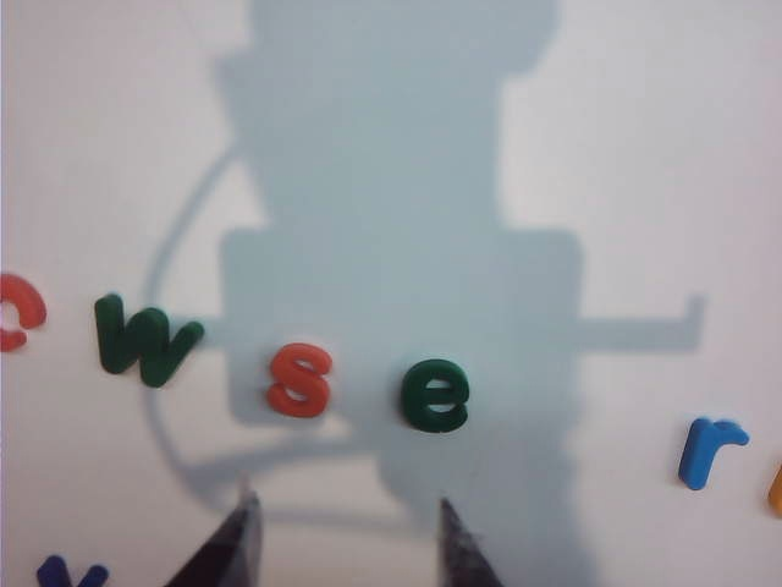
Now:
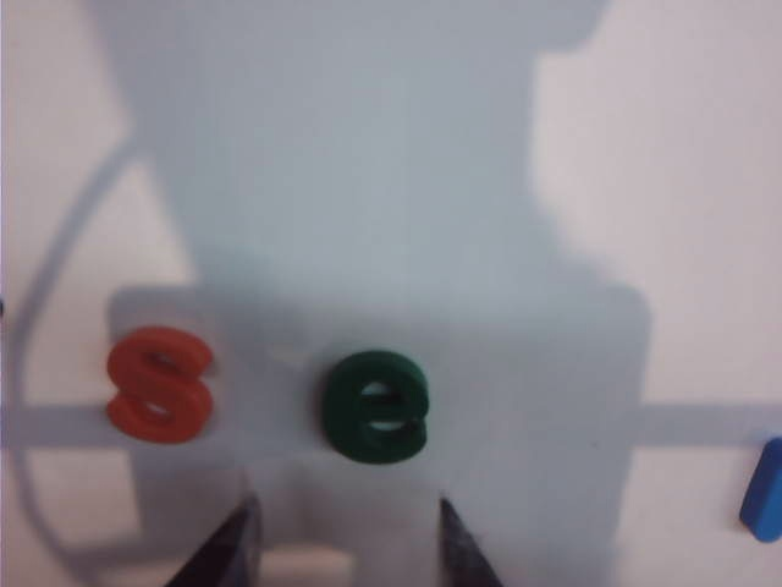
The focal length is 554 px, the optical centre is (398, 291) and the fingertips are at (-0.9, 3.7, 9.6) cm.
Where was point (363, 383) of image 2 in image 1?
[427, 380]
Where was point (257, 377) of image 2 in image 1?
[358, 376]
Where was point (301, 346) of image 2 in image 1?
[384, 356]
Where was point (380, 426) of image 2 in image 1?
[437, 408]
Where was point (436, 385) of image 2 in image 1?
[473, 382]
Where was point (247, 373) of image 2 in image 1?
[352, 373]
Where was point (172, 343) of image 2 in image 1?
[310, 353]
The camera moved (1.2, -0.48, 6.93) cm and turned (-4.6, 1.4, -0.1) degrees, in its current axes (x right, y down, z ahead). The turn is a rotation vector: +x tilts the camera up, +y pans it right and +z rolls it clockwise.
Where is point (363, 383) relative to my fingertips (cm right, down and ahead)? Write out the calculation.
Match in image 1: (427, 380)
Lens distortion: small
Corrected for the turn = (427, 380) rotated by (4.6, -1.4, 0.1) degrees = (413, 335)
Disparity in x = 413 - 363 = 50 px
Pixels from centre = 413 - 398 = 15 px
Depth = (focal length * move right - pixels from centre * move ahead) / disparity = (554 * 1.2 - 15 * 6.93) / 50 = (664.8 - 103.95) / 50 = 560.85 / 50 = 11.2 cm
Right of the camera = (x - centre x) * depth / focal length = (363 - 398) * 11.2 / 554 = -0.7 cm
Down from the camera = (y - centre y) * depth / focal length = (383 - 291) * 11.2 / 554 = 1.9 cm
From the fingertips = (right, down, depth) - fingertips = (-0.7, 1.9, 11.2) - (-0.9, 3.7, 9.6) = (0.2, -1.8, 1.6) cm
Would the fingertips close on that exact spot? no
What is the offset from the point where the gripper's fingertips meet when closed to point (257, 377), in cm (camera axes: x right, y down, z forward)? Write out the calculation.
Match in image 1: (358, 376)
Lens distortion: small
Corrected for the turn = (358, 376) rotated by (4.6, -1.4, 0.1) degrees = (345, 331)
Disparity in x = 345 - 257 = 88 px
Pixels from centre = 345 - 398 = -53 px
Depth = (focal length * move right - pixels from centre * move ahead) / disparity = (554 * 1.2 - (-53) * 6.93) / 88 = (664.8 - (-367.29)) / 88 = 1032.09 / 88 = 11.7 cm
Right of the camera = (x - centre x) * depth / focal length = (257 - 398) * 11.7 / 554 = -3.0 cm
Down from the camera = (y - centre y) * depth / focal length = (377 - 291) * 11.7 / 554 = 1.8 cm
From the fingertips = (right, down, depth) - fingertips = (-3.0, 1.8, 11.7) - (-0.9, 3.7, 9.6) = (-2.1, -1.9, 2.1) cm
Would the fingertips close on that exact spot? no
